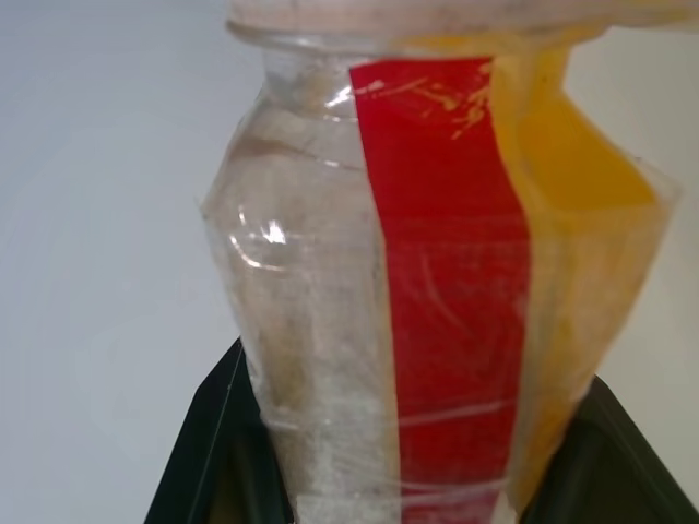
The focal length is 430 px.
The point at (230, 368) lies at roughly 3 inches from the camera.
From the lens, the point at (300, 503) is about 3 inches away.
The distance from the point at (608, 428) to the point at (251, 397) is 2 inches.
